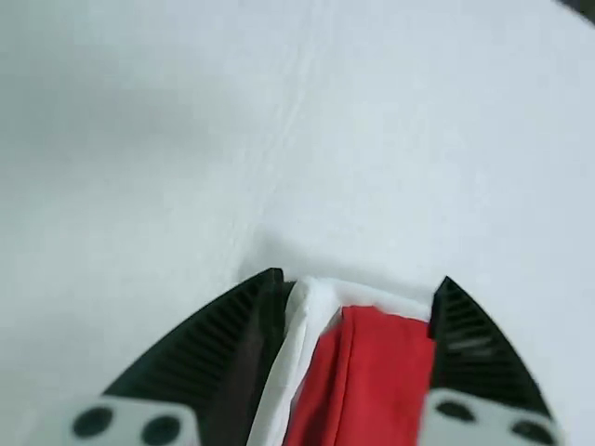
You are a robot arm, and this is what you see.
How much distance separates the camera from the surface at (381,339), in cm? 18.6
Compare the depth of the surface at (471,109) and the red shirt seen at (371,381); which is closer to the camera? red shirt seen at (371,381)
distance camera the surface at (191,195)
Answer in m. 0.208
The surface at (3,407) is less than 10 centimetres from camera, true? No.
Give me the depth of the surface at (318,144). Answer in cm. 22.6
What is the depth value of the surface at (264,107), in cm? 21.7
